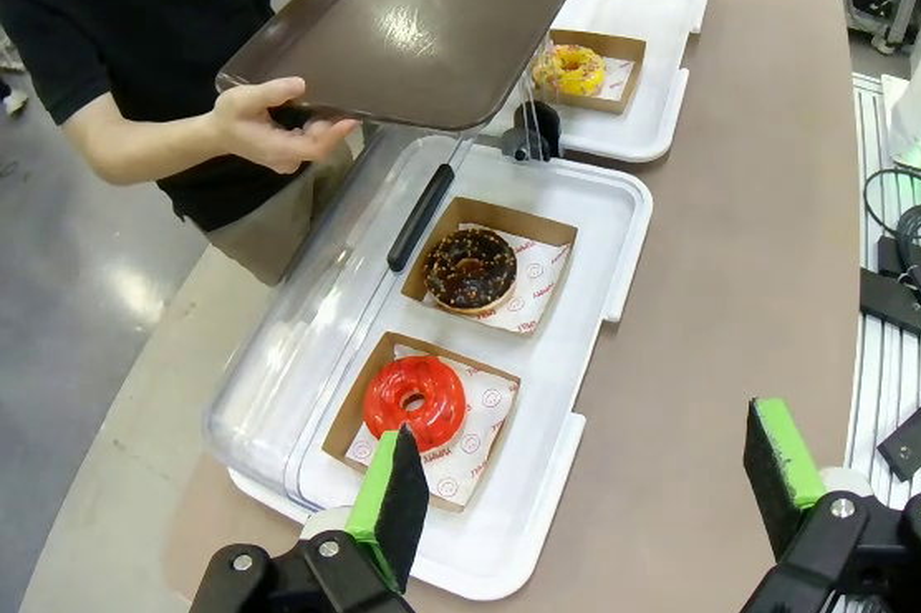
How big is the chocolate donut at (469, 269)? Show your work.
True size ≈ 9.2 cm
Edge pixels: (439, 302), (503, 239)
Size in pixels = √((503 − 439)² + (302 − 239)²) = 90 px
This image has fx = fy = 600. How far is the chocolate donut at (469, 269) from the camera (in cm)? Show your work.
Distance = focal length × true size / size in pixels = 600 × 9.2 / 90 = 61.3 cm
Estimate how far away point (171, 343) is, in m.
1.58
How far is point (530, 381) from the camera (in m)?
0.54
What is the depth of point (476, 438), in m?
0.52
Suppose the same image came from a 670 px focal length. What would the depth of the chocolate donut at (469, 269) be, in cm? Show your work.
Distance = focal length × true size / size in pixels = 670 × 9.2 / 90 = 68.5 cm
